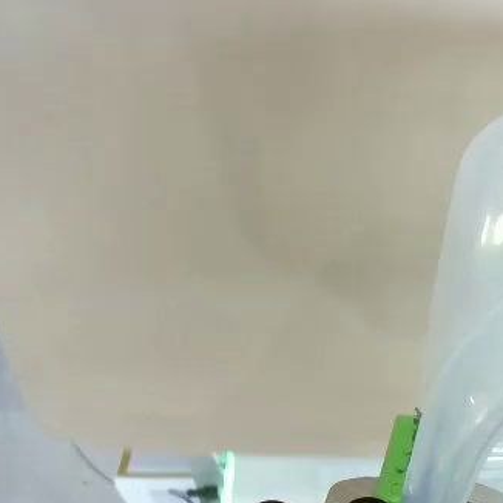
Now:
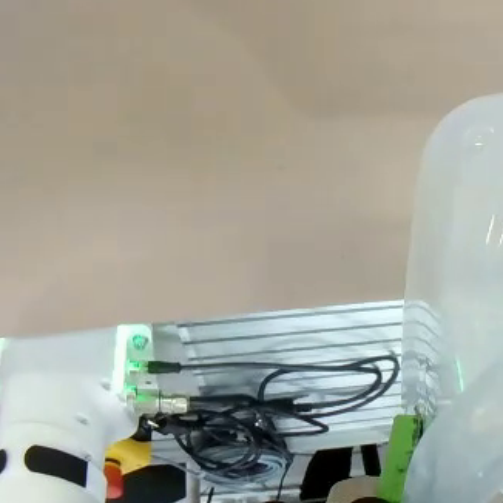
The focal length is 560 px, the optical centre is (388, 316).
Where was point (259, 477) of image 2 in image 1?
out of view
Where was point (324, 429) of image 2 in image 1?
out of view
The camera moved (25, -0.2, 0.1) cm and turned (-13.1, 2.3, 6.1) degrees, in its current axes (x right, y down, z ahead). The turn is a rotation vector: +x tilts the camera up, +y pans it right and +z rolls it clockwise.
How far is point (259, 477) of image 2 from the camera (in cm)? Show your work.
Match in image 1: out of view, so can't triangulate
Depth by eye ≈ 76.8 cm
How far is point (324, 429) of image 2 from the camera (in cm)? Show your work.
Match in image 1: out of view, so can't triangulate
Depth by eye ≈ 75.8 cm
